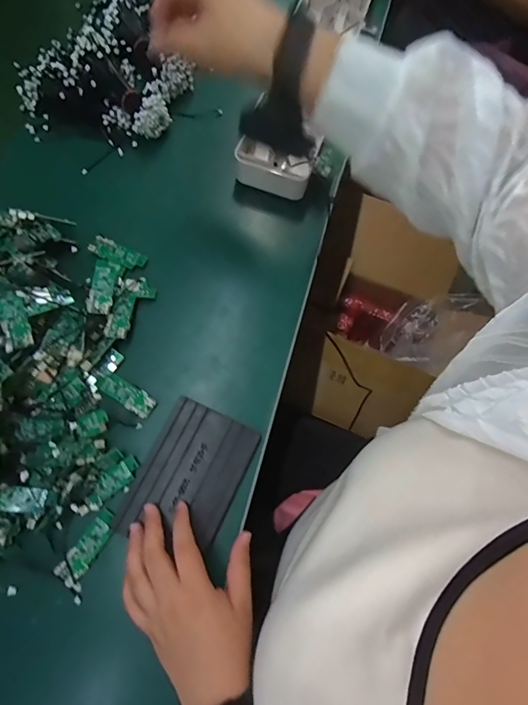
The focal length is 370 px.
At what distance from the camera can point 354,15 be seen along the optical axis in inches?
22.55

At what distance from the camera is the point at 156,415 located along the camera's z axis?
0.411 m

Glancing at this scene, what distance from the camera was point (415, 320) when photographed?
811 millimetres

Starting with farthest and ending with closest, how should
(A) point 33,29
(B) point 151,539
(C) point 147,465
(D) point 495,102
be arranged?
(A) point 33,29, (C) point 147,465, (B) point 151,539, (D) point 495,102

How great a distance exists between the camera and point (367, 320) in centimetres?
95.4

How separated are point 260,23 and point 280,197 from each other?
0.212m

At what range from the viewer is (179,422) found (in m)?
0.406

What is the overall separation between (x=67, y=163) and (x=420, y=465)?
55.1 cm

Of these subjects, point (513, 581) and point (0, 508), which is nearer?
point (513, 581)

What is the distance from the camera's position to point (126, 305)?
0.431m

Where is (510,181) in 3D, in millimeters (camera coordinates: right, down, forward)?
(192, -134, 289)

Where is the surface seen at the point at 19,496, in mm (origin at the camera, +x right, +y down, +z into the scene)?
(-240, 141, 362)

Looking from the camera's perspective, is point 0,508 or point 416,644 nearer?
point 416,644

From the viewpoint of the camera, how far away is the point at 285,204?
50.4 centimetres

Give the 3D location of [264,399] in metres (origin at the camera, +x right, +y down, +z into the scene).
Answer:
(0.000, 0.055, 0.426)

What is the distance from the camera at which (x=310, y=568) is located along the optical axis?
287 millimetres

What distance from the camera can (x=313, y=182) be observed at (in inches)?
19.29

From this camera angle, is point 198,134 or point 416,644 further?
point 198,134

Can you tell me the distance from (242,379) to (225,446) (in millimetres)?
77

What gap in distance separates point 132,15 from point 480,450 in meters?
0.678

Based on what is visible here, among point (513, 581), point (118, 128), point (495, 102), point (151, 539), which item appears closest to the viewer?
point (513, 581)

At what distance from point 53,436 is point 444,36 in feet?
1.582

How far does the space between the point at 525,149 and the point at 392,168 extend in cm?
9.9
